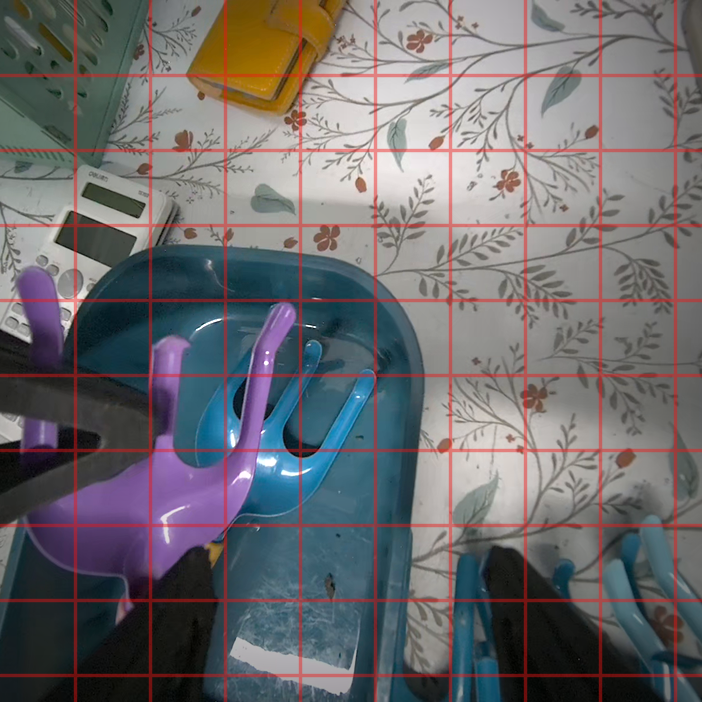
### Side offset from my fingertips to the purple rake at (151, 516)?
left: 7.1 cm

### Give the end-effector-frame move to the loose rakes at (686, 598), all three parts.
right: 14.6 cm; down: 8.5 cm; forward: 4.8 cm

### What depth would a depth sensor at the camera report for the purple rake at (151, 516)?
13.6 cm

